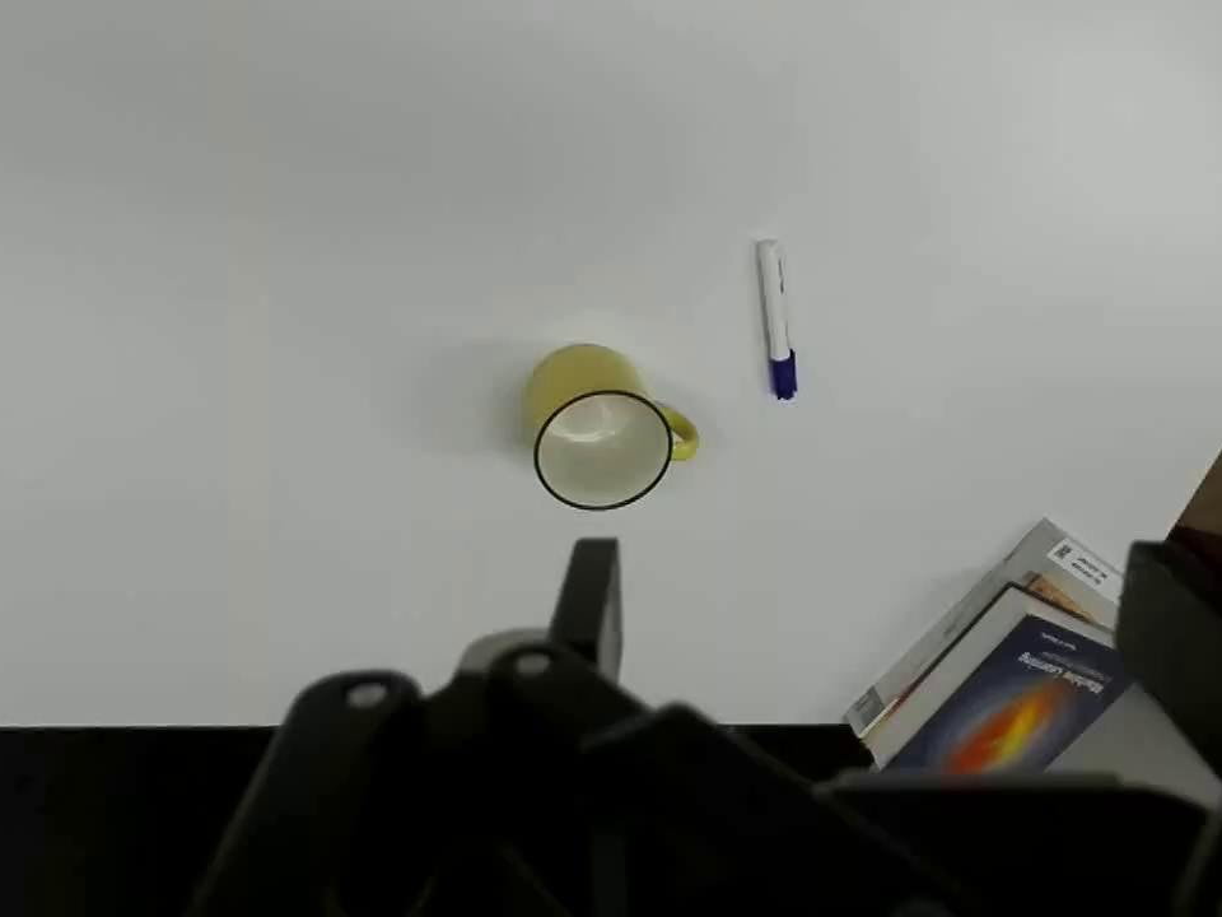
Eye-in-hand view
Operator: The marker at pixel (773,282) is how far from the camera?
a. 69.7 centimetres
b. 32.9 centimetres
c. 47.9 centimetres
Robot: a.
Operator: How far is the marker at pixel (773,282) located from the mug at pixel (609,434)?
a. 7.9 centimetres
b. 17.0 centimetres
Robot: b.
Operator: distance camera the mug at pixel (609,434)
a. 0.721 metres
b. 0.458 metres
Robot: a.
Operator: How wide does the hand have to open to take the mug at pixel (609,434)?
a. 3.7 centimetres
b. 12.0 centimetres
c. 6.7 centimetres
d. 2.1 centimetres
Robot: b.
